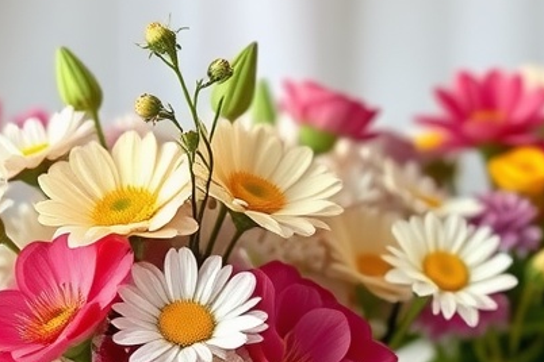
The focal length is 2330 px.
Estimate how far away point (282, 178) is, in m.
1.046
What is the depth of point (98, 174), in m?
1.028
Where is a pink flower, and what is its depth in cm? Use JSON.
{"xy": [318, 355], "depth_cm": 102.8}
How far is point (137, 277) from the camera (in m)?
0.993
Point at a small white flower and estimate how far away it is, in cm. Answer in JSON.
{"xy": [186, 316], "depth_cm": 99.2}
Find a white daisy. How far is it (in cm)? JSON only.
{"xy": [119, 192], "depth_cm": 102.7}
